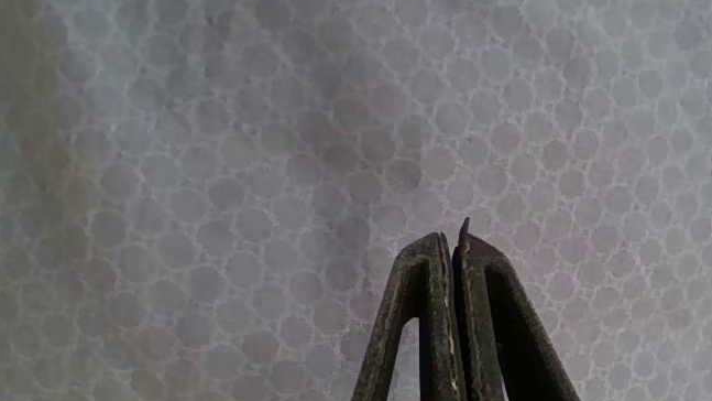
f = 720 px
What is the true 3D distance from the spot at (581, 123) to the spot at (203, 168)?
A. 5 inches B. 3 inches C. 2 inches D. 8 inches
B
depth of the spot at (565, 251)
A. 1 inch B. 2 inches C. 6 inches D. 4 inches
C
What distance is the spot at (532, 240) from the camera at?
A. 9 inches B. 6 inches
B
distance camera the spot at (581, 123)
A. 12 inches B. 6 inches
B
